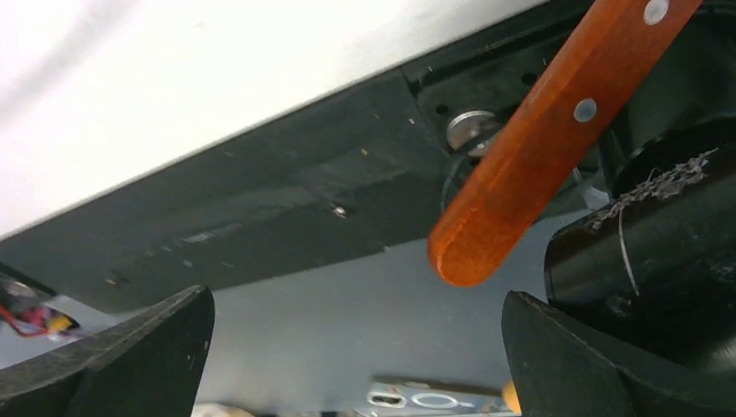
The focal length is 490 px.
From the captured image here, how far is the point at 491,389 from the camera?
0.556m

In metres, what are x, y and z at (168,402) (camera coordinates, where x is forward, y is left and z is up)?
(0.110, 0.046, -0.045)

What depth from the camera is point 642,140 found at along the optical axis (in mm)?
158

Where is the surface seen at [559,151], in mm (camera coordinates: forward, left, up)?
(147, -57, 17)

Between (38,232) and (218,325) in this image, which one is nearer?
(38,232)

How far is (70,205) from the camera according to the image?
338 mm

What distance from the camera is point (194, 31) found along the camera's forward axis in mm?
216

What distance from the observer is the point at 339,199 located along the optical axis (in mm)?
301

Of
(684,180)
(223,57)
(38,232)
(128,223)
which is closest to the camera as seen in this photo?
(684,180)

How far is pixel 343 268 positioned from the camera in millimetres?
369

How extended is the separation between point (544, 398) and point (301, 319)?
1.195 feet

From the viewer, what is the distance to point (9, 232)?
37.9 cm

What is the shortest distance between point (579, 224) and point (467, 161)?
0.428 feet

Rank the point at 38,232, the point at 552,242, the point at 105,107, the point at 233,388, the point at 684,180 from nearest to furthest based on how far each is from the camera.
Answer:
the point at 684,180 < the point at 552,242 < the point at 105,107 < the point at 38,232 < the point at 233,388

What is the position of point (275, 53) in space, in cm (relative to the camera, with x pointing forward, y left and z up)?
(22.2, 4.1, 6.8)

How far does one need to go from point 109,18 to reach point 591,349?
0.225 meters

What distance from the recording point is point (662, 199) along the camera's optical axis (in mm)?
114

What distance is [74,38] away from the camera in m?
0.225

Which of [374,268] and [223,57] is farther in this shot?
[374,268]

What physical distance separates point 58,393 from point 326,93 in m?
0.186

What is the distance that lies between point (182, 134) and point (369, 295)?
0.202 meters

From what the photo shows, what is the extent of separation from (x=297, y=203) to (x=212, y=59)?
0.351 feet
